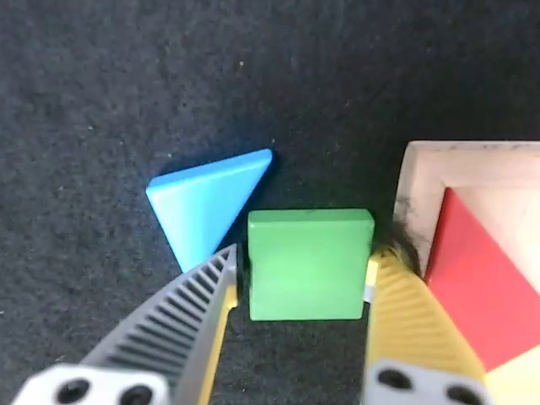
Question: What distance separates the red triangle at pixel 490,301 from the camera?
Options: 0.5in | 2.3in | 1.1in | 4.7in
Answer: 4.7in

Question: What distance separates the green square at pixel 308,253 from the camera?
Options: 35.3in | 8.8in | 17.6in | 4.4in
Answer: 4.4in

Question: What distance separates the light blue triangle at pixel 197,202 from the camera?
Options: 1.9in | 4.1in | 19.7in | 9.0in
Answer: 4.1in

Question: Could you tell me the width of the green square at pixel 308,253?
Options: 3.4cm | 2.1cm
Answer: 3.4cm

